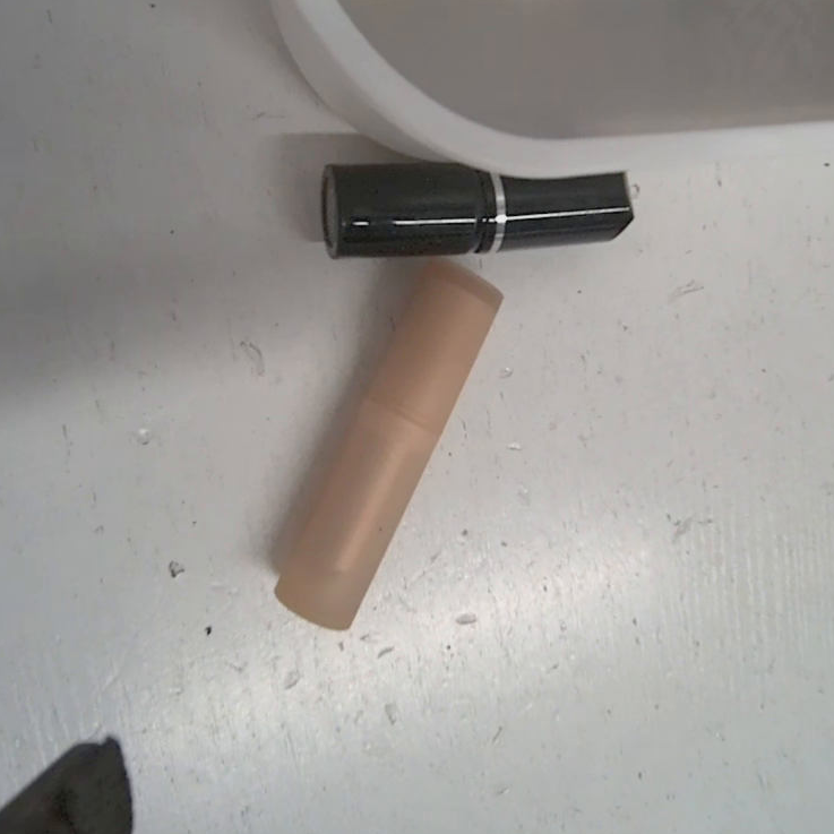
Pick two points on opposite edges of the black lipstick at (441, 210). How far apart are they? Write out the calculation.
Physical size ≈ 8.0 cm
Edges: (320, 210), (634, 210)
Apparent size = 634 − 320 = 314 px
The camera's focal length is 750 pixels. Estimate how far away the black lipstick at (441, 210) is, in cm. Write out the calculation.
Distance from the camera = focal length × physical size / apparent size = 750 × 8.0 / 314 = 19.1 cm
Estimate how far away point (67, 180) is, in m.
0.17
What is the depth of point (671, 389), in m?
0.23
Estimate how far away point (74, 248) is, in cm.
17.2
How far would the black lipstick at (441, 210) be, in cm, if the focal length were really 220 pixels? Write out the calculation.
Distance from the camera = focal length × physical size / apparent size = 220 × 8.0 / 314 = 5.6 cm
